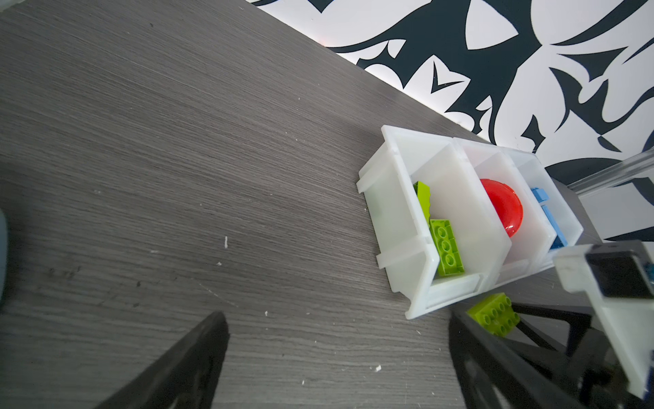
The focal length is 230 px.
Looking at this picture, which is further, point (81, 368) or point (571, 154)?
point (571, 154)

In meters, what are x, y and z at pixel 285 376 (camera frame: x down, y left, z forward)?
(0.134, 0.039, 0.181)

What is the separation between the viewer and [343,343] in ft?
0.689

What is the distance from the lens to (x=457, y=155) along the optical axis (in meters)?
0.295

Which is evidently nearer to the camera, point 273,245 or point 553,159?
point 273,245

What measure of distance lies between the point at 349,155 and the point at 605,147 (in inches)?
29.90

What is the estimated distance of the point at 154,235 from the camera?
185mm

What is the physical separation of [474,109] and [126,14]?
2.111 feet

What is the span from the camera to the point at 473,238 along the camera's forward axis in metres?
0.275

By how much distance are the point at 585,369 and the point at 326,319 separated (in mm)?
195

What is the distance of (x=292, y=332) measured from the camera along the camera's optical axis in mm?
196

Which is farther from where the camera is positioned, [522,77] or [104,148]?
[522,77]

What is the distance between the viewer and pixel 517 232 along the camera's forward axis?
34.3cm

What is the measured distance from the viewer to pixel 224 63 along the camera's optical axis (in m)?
0.301

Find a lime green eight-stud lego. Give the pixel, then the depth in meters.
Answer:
[493, 314], 0.245 meters

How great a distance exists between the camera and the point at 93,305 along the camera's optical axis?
0.153m

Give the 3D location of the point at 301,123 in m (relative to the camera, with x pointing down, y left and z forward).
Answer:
(-0.091, 0.046, 0.313)

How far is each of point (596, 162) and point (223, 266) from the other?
0.965m
